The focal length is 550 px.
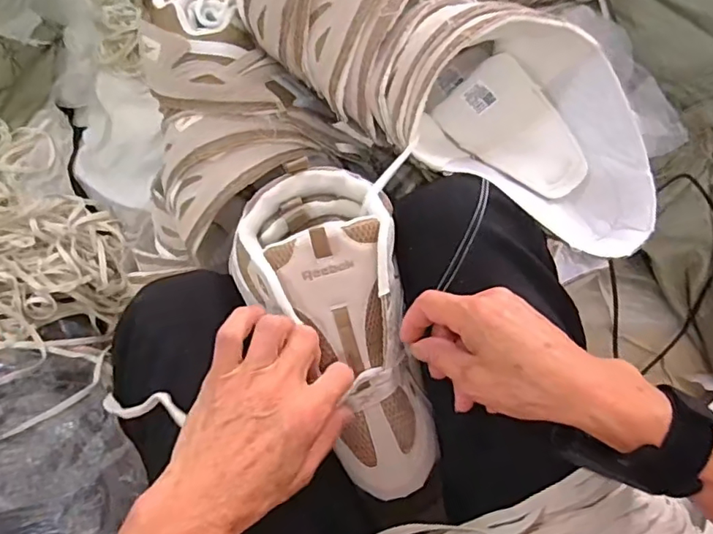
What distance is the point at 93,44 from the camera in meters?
0.932

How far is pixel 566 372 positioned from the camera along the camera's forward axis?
288 mm

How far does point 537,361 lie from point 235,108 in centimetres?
33.2

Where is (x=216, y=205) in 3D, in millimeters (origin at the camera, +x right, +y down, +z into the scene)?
(-123, -54, 487)

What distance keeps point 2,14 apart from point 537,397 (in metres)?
0.936

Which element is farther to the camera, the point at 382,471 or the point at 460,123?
the point at 460,123

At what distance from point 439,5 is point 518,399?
1.070 feet

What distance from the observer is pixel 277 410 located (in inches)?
12.18

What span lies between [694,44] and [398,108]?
0.605 meters

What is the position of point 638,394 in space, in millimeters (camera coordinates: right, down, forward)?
(150, 67, 285)

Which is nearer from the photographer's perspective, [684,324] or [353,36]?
[353,36]

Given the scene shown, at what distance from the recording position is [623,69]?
838mm

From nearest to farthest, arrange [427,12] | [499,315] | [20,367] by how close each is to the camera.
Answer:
[499,315], [427,12], [20,367]

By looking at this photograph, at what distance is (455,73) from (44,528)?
63.2 cm

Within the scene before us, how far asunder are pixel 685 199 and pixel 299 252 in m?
0.648

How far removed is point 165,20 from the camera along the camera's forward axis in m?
0.458

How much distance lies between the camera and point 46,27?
88.0cm

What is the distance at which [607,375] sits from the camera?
29.0 cm

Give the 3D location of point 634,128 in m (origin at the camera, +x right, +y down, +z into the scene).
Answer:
(0.233, -0.116, 0.446)

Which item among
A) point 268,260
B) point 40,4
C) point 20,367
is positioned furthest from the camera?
point 40,4

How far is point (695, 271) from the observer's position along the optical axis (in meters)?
0.737

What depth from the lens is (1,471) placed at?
24.42 inches

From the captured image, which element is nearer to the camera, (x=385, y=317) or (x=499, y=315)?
(x=499, y=315)
